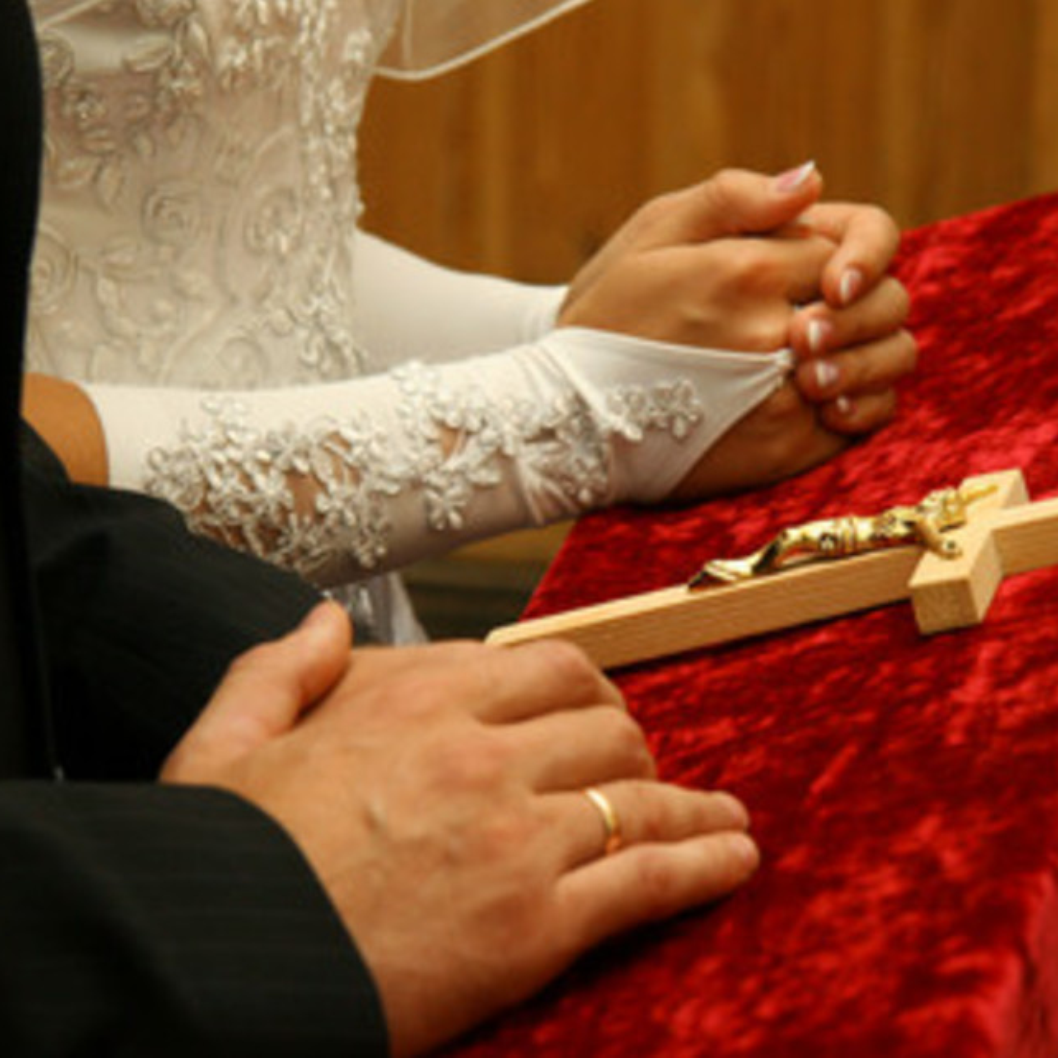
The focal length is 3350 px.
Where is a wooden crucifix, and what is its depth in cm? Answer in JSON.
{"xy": [872, 566], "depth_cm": 107.7}
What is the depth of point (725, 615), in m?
1.090
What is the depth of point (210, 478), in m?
1.301
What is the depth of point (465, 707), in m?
0.945
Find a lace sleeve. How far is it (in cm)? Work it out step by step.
Position in the image: (430, 447)
Endpoints: (116, 482), (780, 379)
Size in pixels = sqrt((780 - 116)^2 + (482 - 379)^2) = 672 px
True size: about 26.8 cm
Depth = focal length * true size / size in pixels = 3350 * 26.8 / 672 = 133.6 cm
